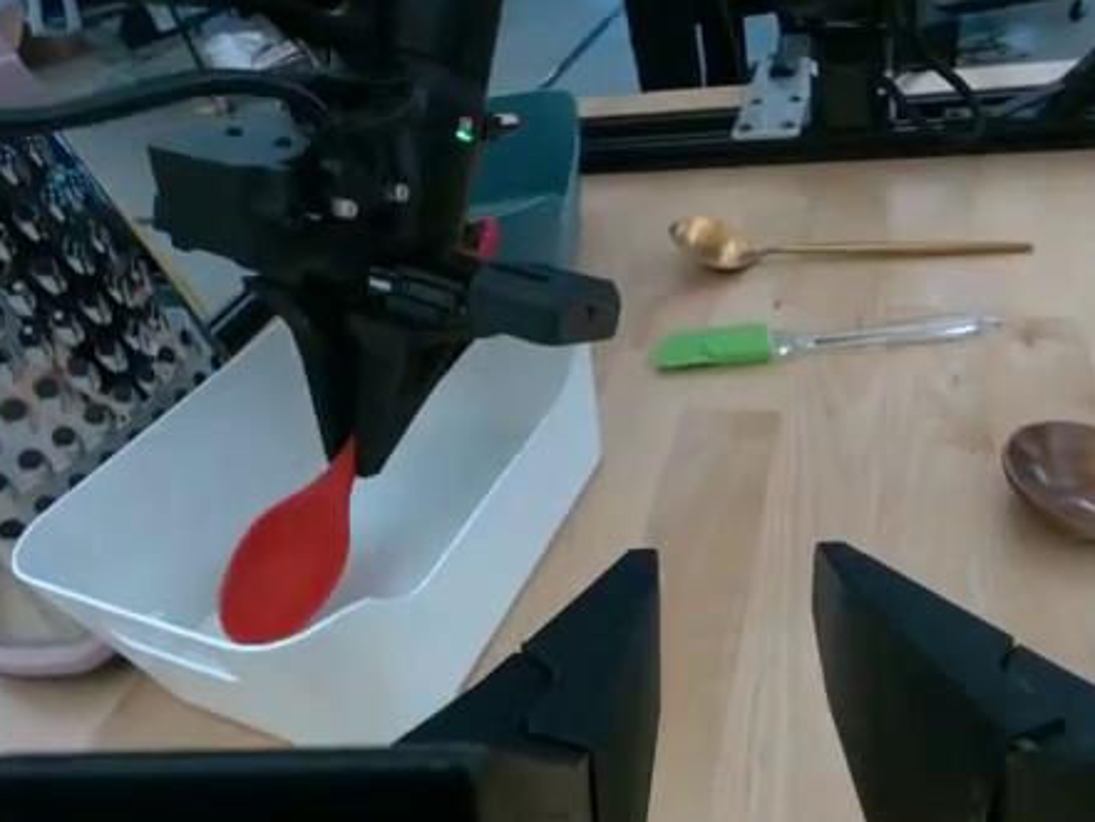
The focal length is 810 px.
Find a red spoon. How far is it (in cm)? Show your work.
Position in the image: (296, 550)
Endpoints: (256, 520), (343, 563)
Span in the image = √((343 - 256)² + (563 - 520)²) = 97 px
Actual span ≈ 3.5 cm
Depth = focal length × actual span / span in the image = 810 × 3.5 / 97 = 29.2 cm
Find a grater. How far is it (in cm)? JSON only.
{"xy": [3, 351], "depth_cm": 26.7}
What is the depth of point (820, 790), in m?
0.24
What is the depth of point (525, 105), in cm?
56.0
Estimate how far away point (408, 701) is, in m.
0.26
